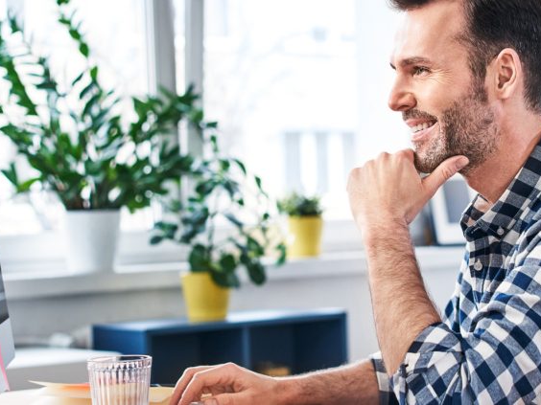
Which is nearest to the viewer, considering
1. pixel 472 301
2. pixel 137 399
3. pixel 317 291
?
pixel 137 399

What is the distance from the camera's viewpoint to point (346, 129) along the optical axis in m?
4.28

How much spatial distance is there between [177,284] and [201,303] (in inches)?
12.3

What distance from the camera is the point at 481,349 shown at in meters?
1.15

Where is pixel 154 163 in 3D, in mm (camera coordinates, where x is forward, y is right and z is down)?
(3582, -410, -140)

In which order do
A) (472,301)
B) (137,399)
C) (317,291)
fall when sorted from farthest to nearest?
(317,291), (472,301), (137,399)

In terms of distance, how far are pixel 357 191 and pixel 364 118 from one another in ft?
9.17

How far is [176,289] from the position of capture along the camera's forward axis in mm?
3431

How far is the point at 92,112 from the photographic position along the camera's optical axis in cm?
317

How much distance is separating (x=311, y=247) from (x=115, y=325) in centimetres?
95

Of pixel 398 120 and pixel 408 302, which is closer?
pixel 408 302

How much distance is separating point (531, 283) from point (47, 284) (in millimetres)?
2232

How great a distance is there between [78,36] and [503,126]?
1.87m

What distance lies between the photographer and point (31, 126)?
3.07 metres

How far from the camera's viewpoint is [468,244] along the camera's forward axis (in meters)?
1.49

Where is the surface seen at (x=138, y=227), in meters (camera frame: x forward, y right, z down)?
(3.71, -0.48, 0.09)

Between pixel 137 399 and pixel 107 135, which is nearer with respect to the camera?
pixel 137 399

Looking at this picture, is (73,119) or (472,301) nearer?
(472,301)

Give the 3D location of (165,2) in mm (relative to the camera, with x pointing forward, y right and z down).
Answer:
(3681, -383, -734)

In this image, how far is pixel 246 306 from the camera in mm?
3583

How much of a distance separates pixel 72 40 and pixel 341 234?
4.49 feet

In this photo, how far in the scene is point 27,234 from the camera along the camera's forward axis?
11.2ft

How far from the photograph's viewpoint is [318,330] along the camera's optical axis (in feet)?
11.1
